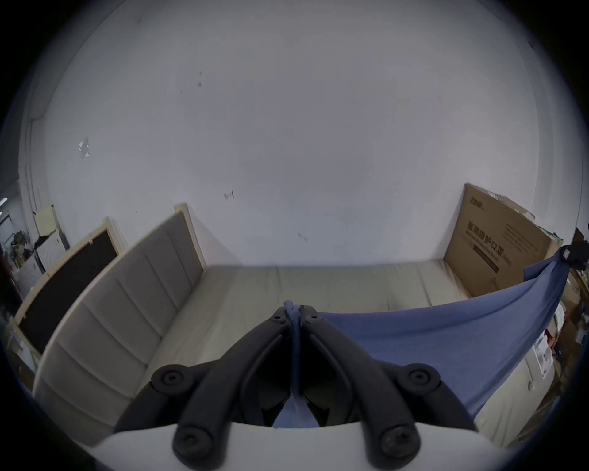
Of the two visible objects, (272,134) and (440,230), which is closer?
(272,134)

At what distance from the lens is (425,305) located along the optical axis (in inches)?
23.44

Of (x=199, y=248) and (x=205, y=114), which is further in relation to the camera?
(x=199, y=248)

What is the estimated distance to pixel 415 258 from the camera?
0.868m

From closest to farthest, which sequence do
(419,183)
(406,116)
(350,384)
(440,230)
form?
(350,384) → (406,116) → (419,183) → (440,230)

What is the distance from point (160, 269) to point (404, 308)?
1039mm

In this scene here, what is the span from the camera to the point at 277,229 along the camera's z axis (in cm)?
83.2

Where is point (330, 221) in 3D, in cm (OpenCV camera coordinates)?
(16.7, -7.0, 79.5)

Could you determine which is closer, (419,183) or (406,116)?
(406,116)

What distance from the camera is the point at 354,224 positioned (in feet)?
2.607

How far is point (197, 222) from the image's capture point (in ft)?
2.736

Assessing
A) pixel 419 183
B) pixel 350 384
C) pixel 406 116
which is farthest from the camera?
pixel 419 183

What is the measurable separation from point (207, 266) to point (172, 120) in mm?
814

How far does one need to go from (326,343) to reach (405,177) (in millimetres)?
834

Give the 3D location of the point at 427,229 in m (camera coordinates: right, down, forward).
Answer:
(0.729, -0.036, 0.779)

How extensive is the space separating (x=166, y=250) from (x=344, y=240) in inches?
32.82

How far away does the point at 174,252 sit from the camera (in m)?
0.681

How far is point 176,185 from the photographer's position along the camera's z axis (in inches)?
29.13

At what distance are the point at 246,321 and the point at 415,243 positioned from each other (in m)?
0.934

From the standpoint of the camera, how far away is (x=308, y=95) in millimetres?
534

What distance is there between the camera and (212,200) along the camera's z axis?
773 millimetres

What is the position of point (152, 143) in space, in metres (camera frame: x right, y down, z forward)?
(-0.737, -0.480, 0.623)

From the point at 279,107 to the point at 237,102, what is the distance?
181 mm
